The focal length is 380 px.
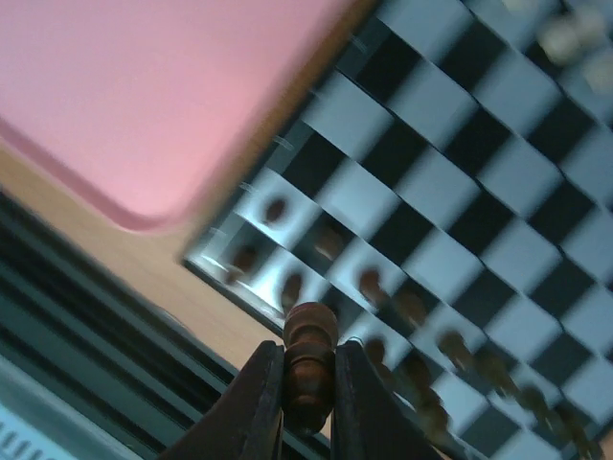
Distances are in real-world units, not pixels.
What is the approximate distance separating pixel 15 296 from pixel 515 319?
1.038ft

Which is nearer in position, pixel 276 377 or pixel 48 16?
pixel 276 377

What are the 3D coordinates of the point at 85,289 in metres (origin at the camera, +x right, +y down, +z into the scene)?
(-0.145, 0.039, 0.243)

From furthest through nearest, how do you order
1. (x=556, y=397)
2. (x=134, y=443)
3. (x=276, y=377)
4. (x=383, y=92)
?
(x=134, y=443)
(x=556, y=397)
(x=383, y=92)
(x=276, y=377)

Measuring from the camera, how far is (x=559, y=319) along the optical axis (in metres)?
0.220

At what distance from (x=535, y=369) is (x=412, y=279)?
0.097m

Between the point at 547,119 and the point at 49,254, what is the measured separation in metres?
0.308

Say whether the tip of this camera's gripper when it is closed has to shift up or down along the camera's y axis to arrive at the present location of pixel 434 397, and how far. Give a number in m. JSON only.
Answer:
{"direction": "down", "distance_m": 0.069}

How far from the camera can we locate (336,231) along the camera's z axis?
215mm

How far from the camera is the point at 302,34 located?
210 mm

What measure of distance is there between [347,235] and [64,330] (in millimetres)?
199

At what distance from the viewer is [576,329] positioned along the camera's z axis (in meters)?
0.221

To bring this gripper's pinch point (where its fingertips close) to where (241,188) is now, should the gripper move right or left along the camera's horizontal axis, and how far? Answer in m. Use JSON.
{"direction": "left", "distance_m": 0.038}

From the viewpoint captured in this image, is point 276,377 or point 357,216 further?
point 357,216

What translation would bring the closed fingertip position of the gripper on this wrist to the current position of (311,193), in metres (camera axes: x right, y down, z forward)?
(0.002, -0.054, 0.117)

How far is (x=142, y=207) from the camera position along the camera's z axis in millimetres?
230

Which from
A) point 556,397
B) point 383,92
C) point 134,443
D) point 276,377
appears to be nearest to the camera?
point 276,377

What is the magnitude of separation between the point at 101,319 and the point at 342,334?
160 mm

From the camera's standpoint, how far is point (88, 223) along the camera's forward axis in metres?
0.234

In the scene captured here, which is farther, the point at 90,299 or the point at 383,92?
the point at 90,299

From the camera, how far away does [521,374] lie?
227 millimetres

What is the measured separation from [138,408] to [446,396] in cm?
20.6

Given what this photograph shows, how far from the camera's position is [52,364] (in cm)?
25.3

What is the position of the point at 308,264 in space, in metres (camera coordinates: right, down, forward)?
(0.001, 0.021, 0.219)

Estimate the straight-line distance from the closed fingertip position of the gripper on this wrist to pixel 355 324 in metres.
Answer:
0.134

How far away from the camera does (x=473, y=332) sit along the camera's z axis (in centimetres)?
22.3

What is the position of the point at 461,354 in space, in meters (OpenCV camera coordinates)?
(0.090, 0.072, 0.217)
